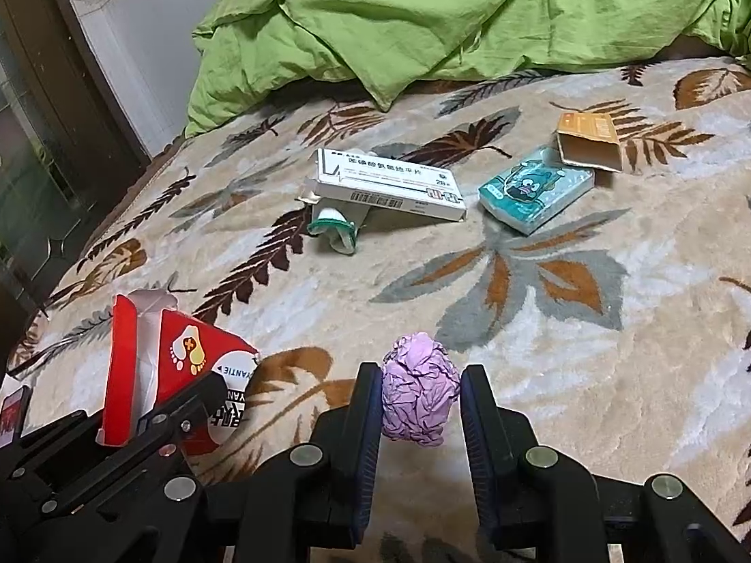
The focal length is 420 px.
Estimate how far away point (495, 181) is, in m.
0.303
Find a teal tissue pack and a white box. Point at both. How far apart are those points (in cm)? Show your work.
Teal tissue pack: pixel (540, 186), depth ≈ 28.3 cm
White box: pixel (423, 190), depth ≈ 30.2 cm
Offset across the image ≈ 8.2 cm
Depth offset = 30.2 - 28.3 = 1.9 cm
Total distance = sqrt(offset across the image^2 + depth offset^2) = sqrt(8.2^2 + 1.9^2) = 8.4 cm
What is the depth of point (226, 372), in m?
0.190
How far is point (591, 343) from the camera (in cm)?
20.3
